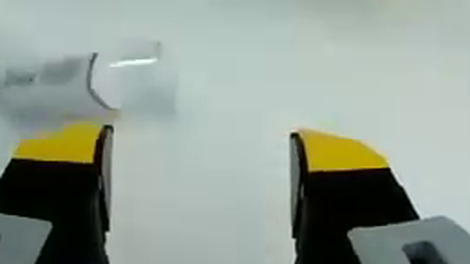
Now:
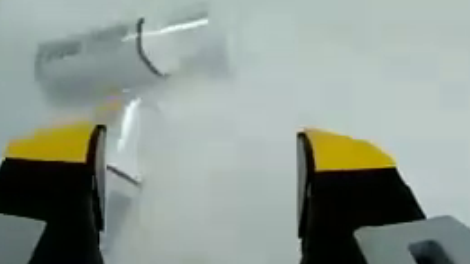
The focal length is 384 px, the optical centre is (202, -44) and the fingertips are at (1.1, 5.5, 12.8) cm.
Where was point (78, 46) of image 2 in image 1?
[33, 75]
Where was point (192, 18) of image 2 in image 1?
[143, 56]
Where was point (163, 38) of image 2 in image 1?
[114, 74]
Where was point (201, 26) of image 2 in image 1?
[151, 64]
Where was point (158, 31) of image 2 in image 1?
[110, 66]
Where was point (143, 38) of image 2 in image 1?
[93, 74]
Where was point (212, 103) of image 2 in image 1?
[168, 138]
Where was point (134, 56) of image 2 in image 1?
[84, 91]
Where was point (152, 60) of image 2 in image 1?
[101, 96]
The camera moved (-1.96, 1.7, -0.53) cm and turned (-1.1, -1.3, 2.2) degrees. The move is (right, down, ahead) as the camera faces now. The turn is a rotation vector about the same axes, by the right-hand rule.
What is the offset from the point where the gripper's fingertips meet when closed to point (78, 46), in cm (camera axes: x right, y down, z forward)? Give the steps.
In image 1: (33, 75)
Lens distortion: too large to triangulate
Depth ≈ 21.3 cm
Right of the camera ≈ -7.3 cm
Down from the camera ≈ 5.3 cm
Offset = (right, down, depth) − fingertips = (-7.3, 5.3, 21.3) − (1.1, 5.5, 12.8) = (-8.4, -0.2, 8.5) cm
Between the fingers? no
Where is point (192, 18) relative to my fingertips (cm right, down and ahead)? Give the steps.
In image 1: (143, 56)
Lens distortion: small
With the camera's turn undone = (143, 56) rotated by (1.1, 1.3, -2.2) degrees = (156, 50)
Parallax in x = 156 − 192 = -36 px
Pixels from centre = 156 − 202 = -46 px
Depth = (focal length × move right − pixels from centre × move ahead) / parallax = (384 × (-1.96) − (-46) × (-0.53)) / (-36) = (-752.64 − 24.38) / (-36) = -777.02 / (-36) = 21.6 cm
Right of the camera = (x − centre x) × depth / focal length = (192 − 202) × 21.6 / 384 = -0.6 cm
Down from the camera = (y − centre y) × depth / focal length = (18 − (-44)) × 21.6 / 384 = 3.5 cm
Offset = (right, down, depth) − fingertips = (-0.6, 3.5, 21.6) − (1.1, 5.5, 12.8) = (-1.7, -2.0, 8.8) cm
Between the fingers? no
